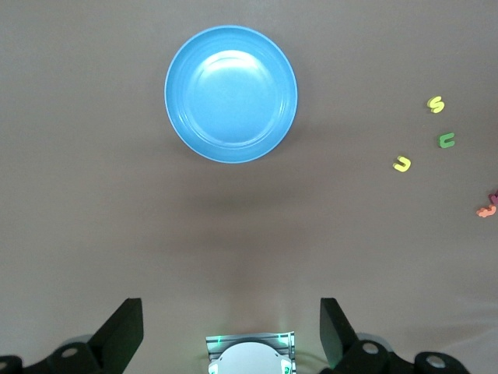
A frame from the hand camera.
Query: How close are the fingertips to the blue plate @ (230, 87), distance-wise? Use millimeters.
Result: 369 millimeters
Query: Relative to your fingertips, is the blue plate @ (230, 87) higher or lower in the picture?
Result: higher
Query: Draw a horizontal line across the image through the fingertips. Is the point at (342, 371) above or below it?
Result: below
